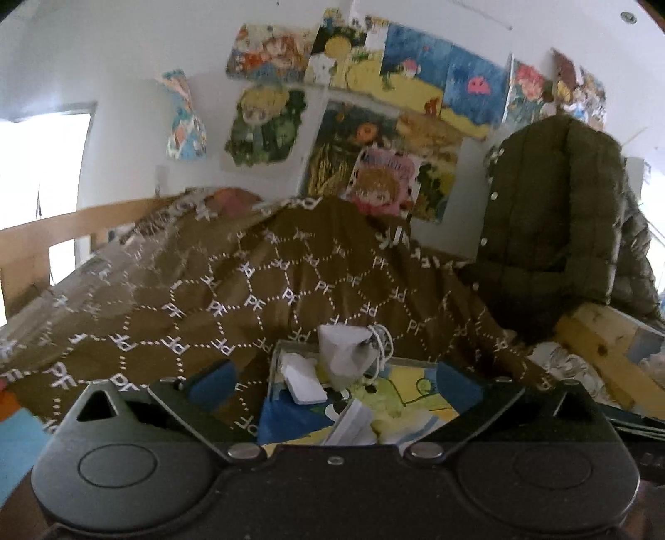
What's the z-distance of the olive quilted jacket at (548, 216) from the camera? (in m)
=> 0.676
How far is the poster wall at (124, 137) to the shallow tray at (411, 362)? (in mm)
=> 1366
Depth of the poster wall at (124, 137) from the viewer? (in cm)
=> 97.8
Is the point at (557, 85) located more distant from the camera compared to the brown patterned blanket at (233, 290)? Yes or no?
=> yes
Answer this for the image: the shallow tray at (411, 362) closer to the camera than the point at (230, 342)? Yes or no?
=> no
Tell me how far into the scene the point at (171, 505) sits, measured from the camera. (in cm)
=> 3.9
